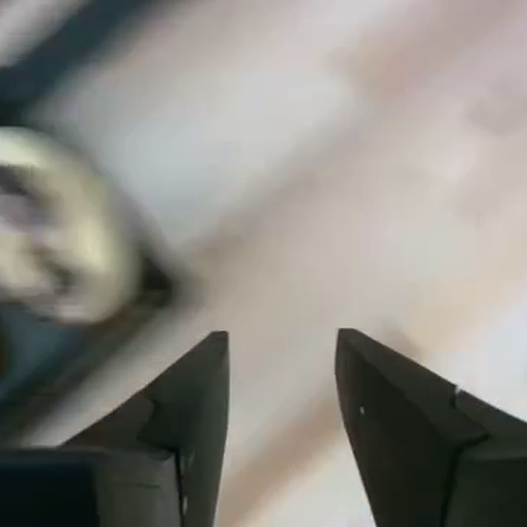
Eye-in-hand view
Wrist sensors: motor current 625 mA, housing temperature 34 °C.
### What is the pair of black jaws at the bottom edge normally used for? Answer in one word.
Gripping

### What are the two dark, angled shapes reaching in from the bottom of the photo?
They are the two fingers of the gripper.

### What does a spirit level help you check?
Whether a surface is level or upright

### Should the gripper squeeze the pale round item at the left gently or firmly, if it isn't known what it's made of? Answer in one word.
Gently

### image from the wrist: is it up or down to get on the spot at 22,220
Move the hand up.

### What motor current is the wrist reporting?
The motor current is 625 mA.

### What's the approach-axis offset to the spot at 22,220 from the fingertips?
6.3 cm.

